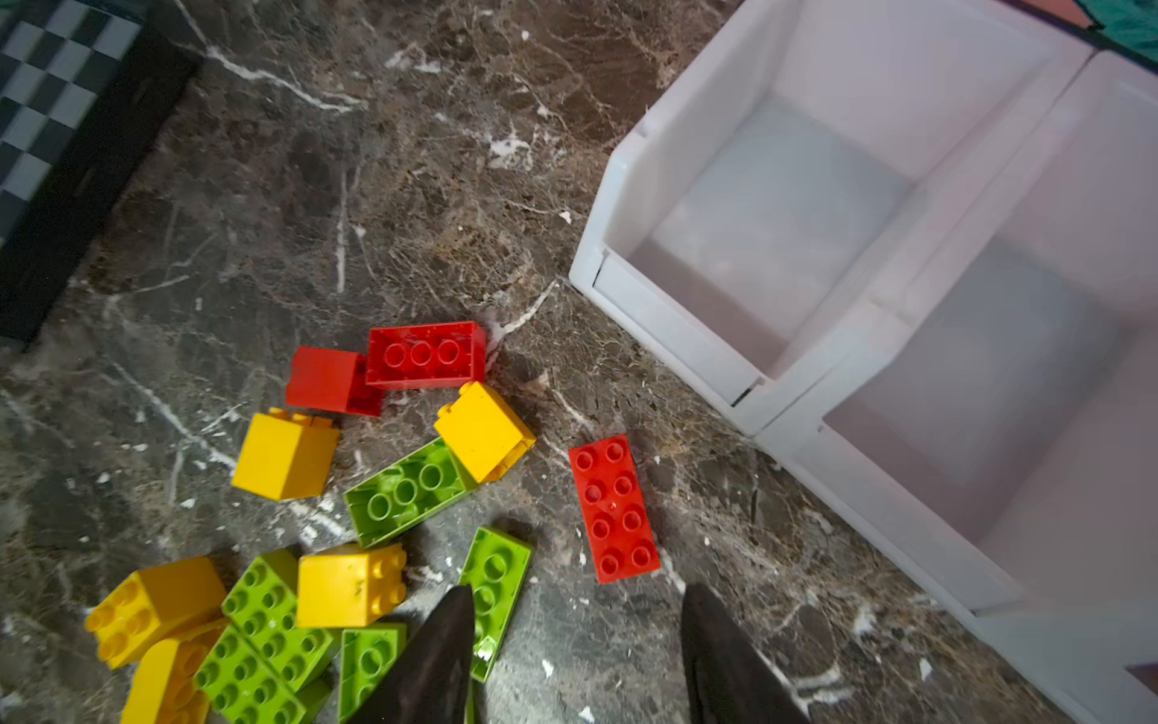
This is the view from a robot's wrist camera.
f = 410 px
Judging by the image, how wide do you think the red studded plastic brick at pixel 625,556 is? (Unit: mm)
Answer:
31 millimeters
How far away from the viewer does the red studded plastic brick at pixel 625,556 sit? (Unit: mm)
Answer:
202 millimeters
